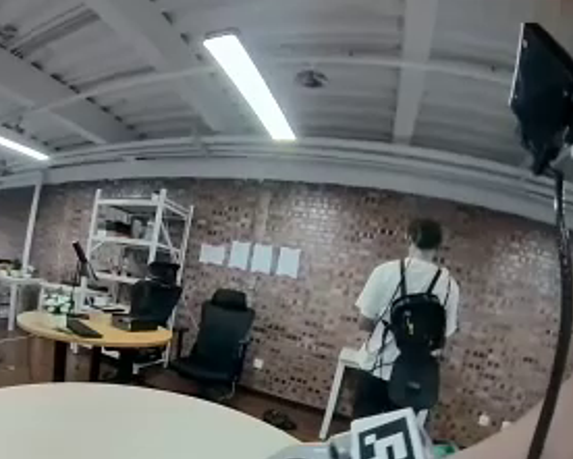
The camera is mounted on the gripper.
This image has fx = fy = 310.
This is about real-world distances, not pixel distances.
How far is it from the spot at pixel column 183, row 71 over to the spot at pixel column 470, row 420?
3.10 metres
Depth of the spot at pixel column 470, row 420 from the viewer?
2.00 metres
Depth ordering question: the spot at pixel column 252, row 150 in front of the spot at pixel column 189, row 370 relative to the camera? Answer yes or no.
no
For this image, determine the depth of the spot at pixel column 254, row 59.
1.41 metres
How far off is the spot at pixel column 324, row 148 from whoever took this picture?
2.53 metres
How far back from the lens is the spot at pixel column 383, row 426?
0.24 metres
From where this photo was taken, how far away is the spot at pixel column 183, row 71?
1.86 metres
